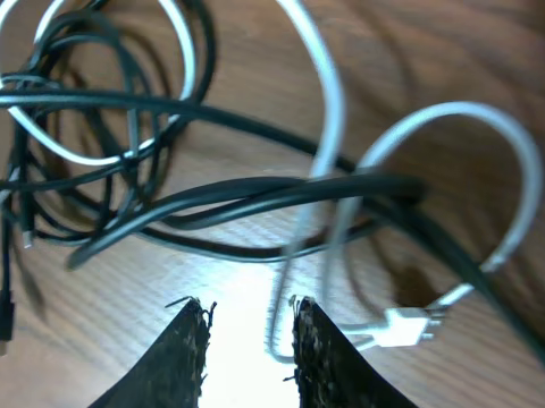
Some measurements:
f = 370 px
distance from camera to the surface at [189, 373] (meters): 0.073
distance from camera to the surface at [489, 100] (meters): 0.136
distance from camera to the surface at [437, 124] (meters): 0.141
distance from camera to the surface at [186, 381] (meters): 0.071
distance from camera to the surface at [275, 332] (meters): 0.160
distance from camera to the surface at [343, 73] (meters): 0.148
